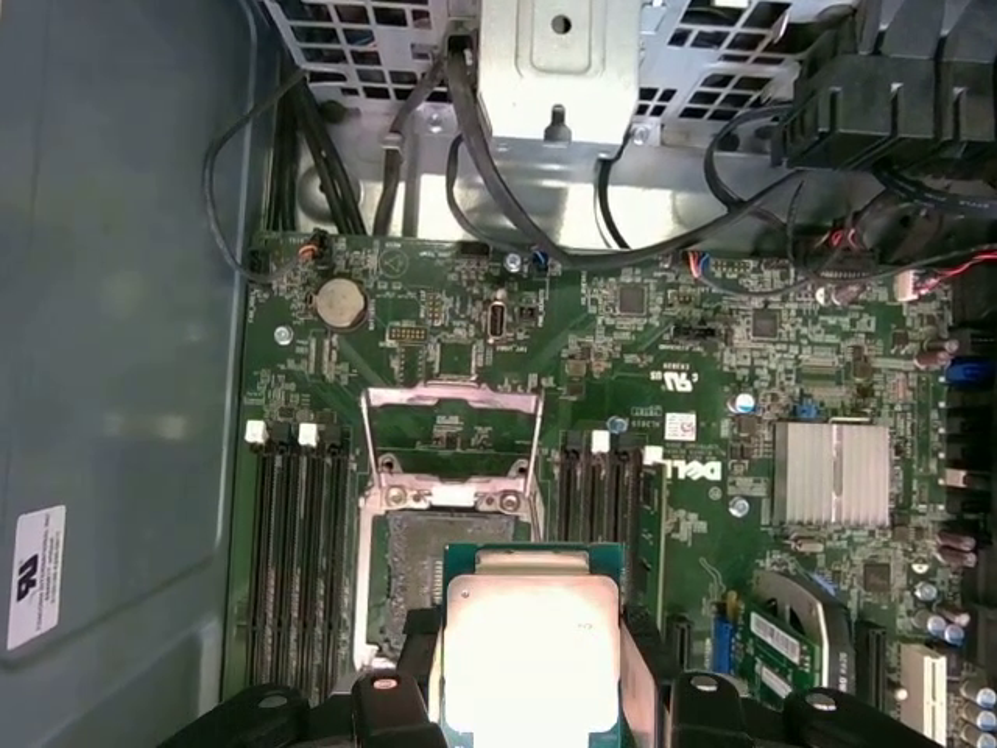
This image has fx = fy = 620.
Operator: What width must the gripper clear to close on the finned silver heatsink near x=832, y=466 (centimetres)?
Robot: About 4.8 cm.
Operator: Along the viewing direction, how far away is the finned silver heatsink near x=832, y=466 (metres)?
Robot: Around 0.253 m.
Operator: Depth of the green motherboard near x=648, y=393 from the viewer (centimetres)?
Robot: About 26.2 cm from the camera.
